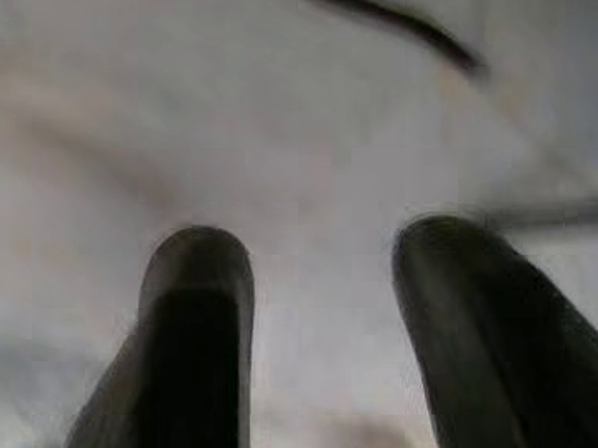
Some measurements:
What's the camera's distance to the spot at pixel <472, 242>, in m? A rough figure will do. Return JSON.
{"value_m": 0.09}
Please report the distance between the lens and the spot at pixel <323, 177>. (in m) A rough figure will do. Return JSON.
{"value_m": 0.64}
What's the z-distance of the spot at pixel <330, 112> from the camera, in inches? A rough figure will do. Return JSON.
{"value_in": 26}
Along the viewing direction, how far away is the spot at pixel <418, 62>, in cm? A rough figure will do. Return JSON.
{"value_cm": 69}
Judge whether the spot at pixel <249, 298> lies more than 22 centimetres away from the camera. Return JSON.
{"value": false}
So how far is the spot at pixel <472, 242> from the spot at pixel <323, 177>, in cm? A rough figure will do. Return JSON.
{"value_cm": 55}
